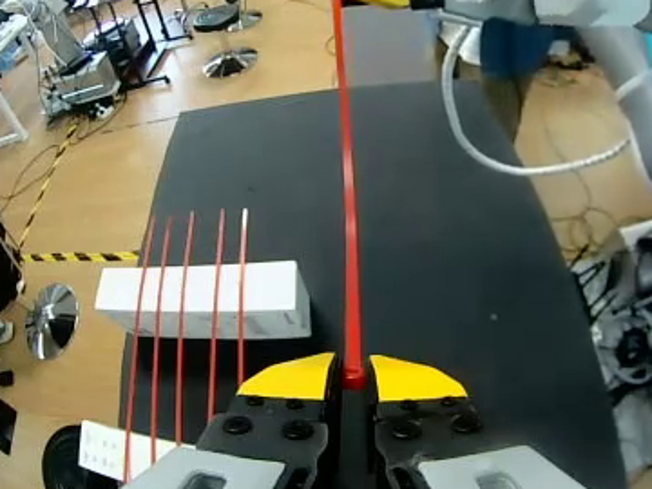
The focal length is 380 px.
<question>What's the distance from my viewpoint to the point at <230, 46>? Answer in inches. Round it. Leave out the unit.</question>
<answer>98</answer>
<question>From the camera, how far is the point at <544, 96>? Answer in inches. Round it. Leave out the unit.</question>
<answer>71</answer>
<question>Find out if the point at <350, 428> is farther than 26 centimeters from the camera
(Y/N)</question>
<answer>Y</answer>
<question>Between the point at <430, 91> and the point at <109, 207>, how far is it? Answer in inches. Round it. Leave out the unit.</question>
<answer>67</answer>
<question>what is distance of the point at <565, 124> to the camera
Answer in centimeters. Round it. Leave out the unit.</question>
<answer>169</answer>
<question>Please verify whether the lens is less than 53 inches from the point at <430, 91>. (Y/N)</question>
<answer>Y</answer>
